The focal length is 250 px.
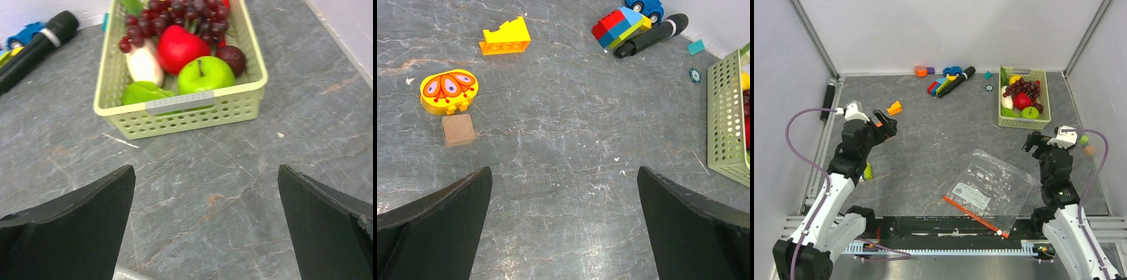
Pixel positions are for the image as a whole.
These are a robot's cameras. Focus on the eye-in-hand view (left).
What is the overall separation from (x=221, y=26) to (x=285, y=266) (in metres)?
0.335

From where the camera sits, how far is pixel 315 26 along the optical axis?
42.2 centimetres

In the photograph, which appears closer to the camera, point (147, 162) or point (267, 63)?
point (147, 162)

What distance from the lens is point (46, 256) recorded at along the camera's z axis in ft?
0.236

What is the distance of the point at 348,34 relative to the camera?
0.394m

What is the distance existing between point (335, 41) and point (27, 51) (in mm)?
552

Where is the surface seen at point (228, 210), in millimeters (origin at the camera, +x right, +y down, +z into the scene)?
(50, 84, 299)

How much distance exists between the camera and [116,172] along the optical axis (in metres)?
0.129

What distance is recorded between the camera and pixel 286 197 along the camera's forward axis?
128mm

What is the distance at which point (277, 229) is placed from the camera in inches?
10.87

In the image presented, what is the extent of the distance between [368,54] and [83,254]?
1.474ft

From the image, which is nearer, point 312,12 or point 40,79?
point 312,12

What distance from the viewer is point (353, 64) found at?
366 mm

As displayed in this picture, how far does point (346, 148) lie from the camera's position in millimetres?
303

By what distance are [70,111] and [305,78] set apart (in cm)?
38.3

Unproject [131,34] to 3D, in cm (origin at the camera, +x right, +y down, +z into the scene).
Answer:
(-7.7, -15.0, 36.6)

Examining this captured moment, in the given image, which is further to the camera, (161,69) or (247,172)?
(161,69)

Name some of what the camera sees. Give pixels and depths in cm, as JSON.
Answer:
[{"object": "green apple", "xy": [201, 75], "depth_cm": 32.1}, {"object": "white radish", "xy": [144, 63], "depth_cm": 38.4}, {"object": "red apple", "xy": [181, 46], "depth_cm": 35.0}]
